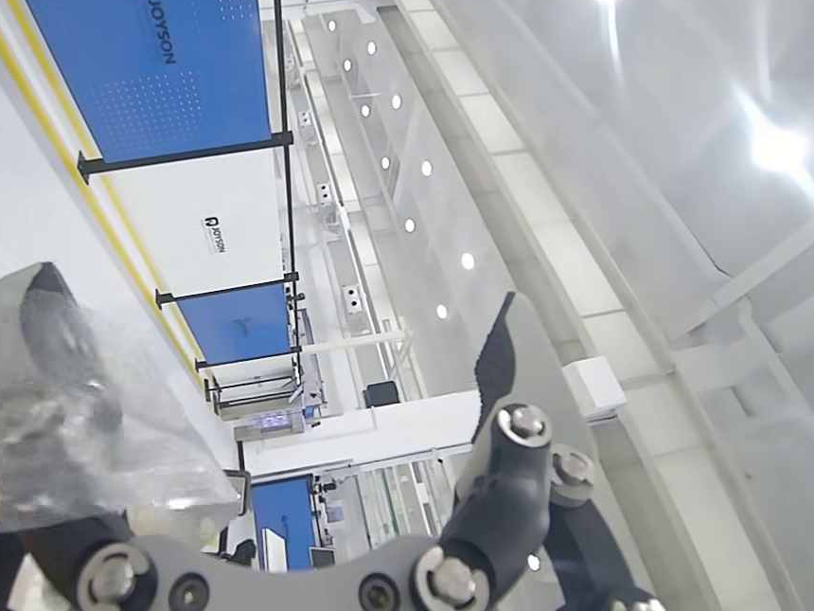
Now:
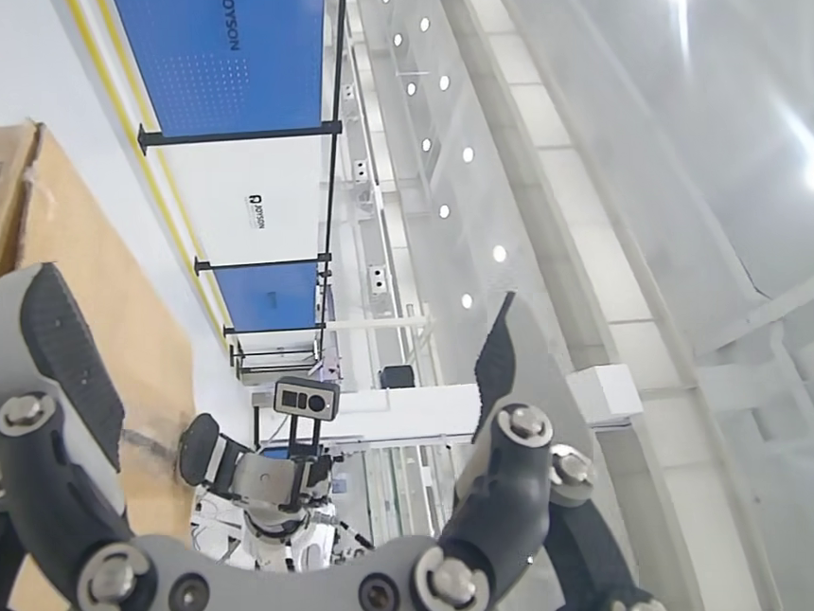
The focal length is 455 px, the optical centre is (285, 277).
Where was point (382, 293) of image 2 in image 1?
[358, 311]
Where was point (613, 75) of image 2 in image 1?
[556, 77]
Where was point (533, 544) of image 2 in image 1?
on the gripper
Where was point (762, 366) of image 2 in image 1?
[735, 343]
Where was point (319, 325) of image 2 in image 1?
[295, 349]
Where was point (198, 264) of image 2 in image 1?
[159, 297]
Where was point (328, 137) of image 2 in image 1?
[280, 150]
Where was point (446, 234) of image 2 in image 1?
[414, 247]
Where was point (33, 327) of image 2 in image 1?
on the gripper
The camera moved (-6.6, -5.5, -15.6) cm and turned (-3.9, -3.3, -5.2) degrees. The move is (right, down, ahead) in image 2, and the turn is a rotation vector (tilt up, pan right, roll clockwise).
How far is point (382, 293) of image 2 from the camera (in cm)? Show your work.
Same point in image 1: (358, 311)
Lens distortion: small
Without the rotation = (358, 311) rotated by (3.9, 3.3, 5.2) degrees = (383, 288)
Parallax in y = 288 - 293 = -5 px, too small to triangulate
Estimated depth ≈ 647.5 cm
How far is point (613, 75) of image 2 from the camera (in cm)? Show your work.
Same point in image 1: (556, 77)
Lens distortion: too large to triangulate
Estimated depth ≈ 453.3 cm
